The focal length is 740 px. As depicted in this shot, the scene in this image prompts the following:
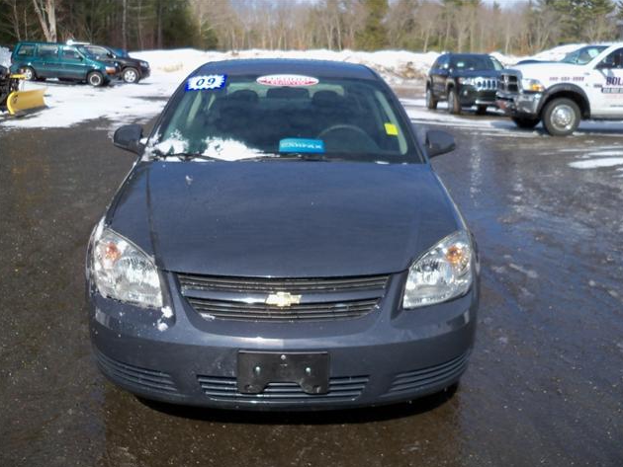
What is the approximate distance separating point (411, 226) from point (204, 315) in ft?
3.23

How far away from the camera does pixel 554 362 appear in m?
3.99

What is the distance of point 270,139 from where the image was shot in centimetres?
422

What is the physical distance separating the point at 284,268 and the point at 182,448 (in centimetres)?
91

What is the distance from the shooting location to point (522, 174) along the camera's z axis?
10150 millimetres

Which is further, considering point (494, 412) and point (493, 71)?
point (493, 71)

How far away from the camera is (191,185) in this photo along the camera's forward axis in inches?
144

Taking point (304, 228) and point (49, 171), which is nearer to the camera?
point (304, 228)

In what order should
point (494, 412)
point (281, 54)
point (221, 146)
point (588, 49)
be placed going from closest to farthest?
point (494, 412), point (221, 146), point (588, 49), point (281, 54)

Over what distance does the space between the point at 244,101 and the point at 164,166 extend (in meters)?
0.83

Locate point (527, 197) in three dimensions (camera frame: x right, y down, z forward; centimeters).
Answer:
(245, -40, 843)

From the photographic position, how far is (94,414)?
134 inches

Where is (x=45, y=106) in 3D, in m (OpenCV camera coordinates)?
(-7.21, -3.46, 20.16)

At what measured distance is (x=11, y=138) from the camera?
43.5ft

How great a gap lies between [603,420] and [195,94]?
2977 mm

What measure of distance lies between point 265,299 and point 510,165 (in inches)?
346

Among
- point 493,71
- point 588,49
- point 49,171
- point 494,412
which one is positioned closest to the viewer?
point 494,412

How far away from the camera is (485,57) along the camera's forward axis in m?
21.9

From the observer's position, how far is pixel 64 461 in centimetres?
302

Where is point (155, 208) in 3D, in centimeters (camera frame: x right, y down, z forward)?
(-71, -11, 337)

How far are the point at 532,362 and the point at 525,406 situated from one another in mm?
537

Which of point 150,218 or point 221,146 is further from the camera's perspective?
point 221,146

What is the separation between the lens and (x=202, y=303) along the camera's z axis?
2.88 metres
